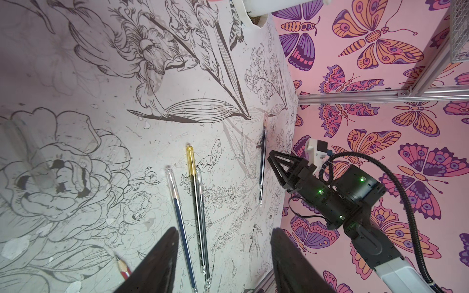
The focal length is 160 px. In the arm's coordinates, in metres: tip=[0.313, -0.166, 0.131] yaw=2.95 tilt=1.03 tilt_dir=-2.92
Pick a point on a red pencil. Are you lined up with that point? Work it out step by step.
Red pencil: pixel (124, 266)
Spot straight below the gripper: (122, 190)
Error right in the image ≈ -0.003 m
Error up in the image ≈ -0.076 m
Image right, in the arm's axes = (cos(yaw), sin(yaw)) = (cos(2.95), sin(2.95)) = (-0.982, 0.190)
Image up, in the arm's axes = (-sin(yaw), cos(yaw)) = (-0.190, -0.982)
Move = error right × image right + error up × image up = -0.003 × (-0.982, 0.190) + (-0.076) × (-0.190, -0.982) = (0.017, 0.074) m
New position = tip + move = (0.313, -0.166) + (0.017, 0.074) = (0.330, -0.092) m
Length of the move = √(0.017² + 0.074²) = 0.076 m
Lined up (within 0.02 m)? 0.076 ≥ 0.02, so no
